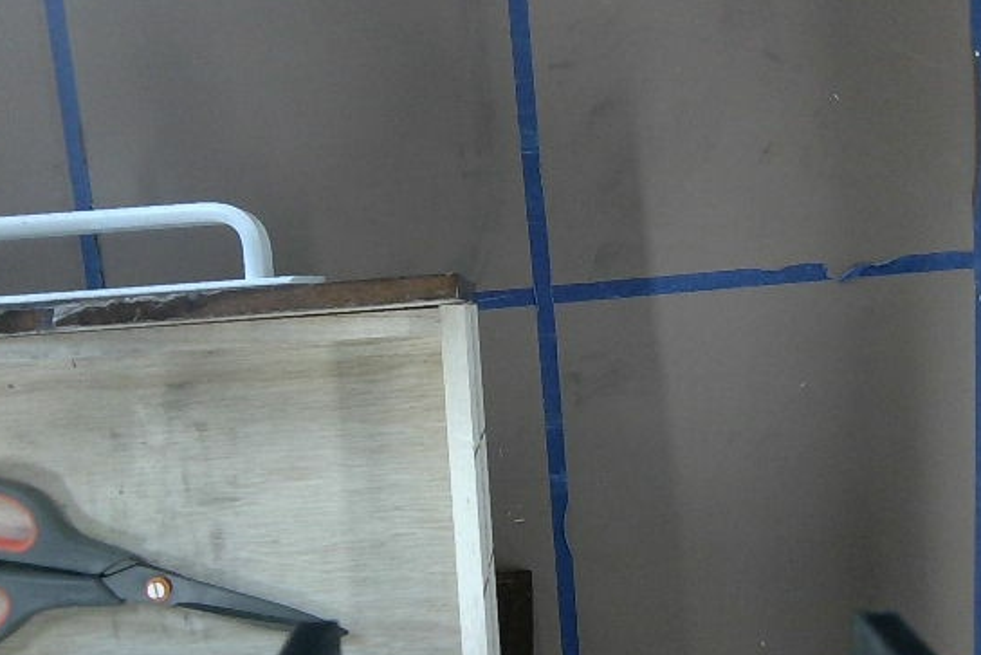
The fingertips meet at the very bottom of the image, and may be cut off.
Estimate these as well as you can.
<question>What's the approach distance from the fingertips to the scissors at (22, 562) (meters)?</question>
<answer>Approximately 0.184 meters.</answer>
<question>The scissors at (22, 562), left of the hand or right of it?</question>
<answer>Left.</answer>
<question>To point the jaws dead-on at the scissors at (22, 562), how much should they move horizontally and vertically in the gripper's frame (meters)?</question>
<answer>Left 0.225 meters and down 0.057 meters.</answer>
